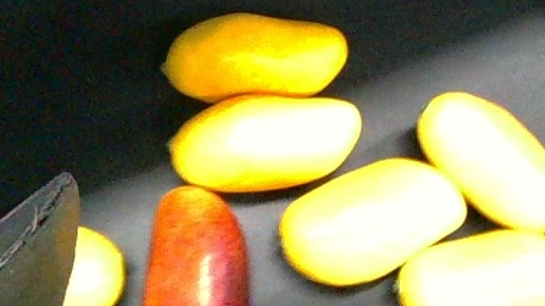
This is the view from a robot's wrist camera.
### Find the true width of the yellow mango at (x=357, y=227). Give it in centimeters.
About 6.2 centimeters across.

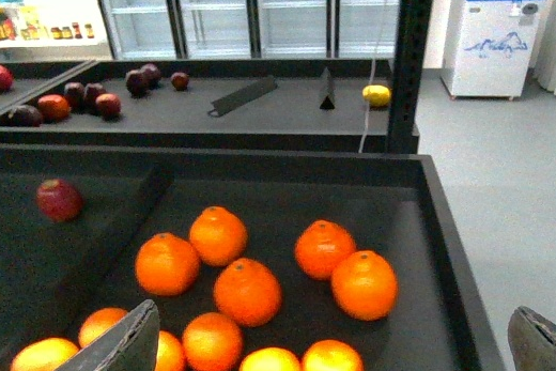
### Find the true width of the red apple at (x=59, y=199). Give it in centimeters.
About 9.9 centimeters across.

